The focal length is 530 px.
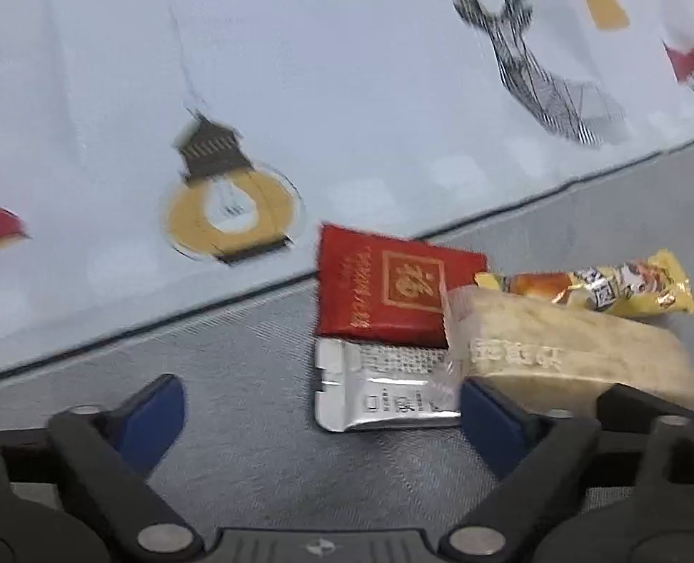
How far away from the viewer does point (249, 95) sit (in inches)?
9.99

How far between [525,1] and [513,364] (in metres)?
0.30

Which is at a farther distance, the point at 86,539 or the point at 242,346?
the point at 242,346

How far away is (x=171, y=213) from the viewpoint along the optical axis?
0.23 metres

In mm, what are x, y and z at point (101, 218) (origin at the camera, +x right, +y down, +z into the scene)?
(-108, -27, 216)

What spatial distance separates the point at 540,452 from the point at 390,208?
0.614 ft

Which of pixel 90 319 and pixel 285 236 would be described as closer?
pixel 90 319

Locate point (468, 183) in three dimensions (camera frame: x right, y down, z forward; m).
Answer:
(0.067, -0.053, 0.282)

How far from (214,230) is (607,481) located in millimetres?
191

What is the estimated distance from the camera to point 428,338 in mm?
216

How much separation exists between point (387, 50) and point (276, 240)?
14.1 cm

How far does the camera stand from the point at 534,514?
0.07 m

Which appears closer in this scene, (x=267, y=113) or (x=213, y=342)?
(x=213, y=342)

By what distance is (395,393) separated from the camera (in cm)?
19.5

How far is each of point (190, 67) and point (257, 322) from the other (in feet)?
0.44

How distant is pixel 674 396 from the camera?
181 mm

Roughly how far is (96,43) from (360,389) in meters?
0.20

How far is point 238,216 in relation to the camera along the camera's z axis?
23.7cm

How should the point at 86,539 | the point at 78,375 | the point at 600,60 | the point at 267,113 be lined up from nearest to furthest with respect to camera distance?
the point at 86,539, the point at 78,375, the point at 267,113, the point at 600,60

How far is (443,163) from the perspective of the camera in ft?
0.93

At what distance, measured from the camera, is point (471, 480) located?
0.18m

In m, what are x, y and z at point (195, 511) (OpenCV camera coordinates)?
(-0.050, 0.078, 0.162)

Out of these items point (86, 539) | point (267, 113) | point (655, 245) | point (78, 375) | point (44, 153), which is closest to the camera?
point (86, 539)
